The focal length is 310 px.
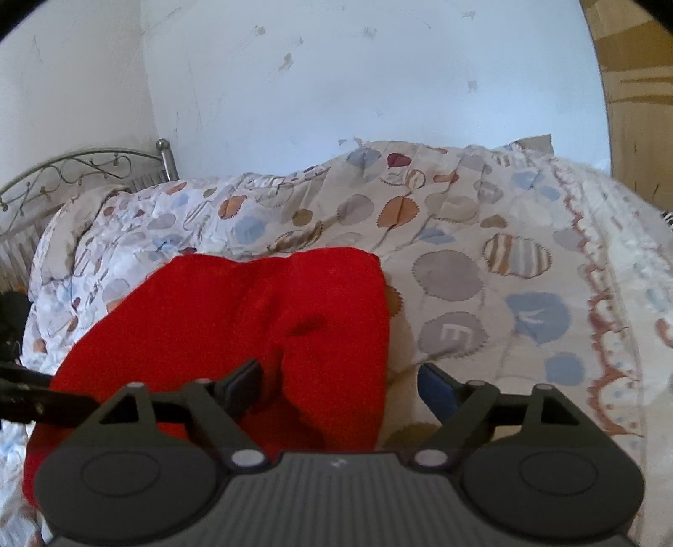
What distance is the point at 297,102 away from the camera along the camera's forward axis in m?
1.25

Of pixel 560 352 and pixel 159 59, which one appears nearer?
pixel 560 352

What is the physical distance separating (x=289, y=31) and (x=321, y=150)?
0.64 m

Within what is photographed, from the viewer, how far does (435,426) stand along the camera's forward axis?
0.17 m

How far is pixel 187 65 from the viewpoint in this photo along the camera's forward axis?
1278 millimetres

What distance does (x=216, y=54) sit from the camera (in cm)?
120.6

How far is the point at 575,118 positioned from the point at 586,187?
0.97 meters

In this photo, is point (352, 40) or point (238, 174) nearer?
point (352, 40)

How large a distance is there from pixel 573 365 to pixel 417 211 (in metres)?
0.28

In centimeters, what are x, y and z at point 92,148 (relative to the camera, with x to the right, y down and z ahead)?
(-131.9, -76.3, 112.6)

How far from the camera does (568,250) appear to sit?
0.28 metres

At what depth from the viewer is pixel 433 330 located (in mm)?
239

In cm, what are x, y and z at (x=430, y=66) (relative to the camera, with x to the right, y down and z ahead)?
(37.2, -92.7, 99.5)

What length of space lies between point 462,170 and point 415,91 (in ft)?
2.92

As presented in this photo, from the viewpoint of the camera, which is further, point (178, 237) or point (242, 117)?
point (242, 117)

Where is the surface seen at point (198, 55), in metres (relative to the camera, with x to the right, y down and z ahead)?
(-0.794, -1.322, 1.229)

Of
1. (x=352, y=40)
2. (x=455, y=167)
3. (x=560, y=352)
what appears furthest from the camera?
(x=352, y=40)

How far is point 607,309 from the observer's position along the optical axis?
0.20 metres

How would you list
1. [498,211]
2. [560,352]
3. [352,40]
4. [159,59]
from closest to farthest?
1. [560,352]
2. [498,211]
3. [352,40]
4. [159,59]

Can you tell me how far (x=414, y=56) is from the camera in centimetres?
99.1

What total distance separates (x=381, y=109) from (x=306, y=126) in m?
0.36

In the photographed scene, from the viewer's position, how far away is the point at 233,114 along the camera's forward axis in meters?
1.37

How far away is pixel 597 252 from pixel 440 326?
220 millimetres
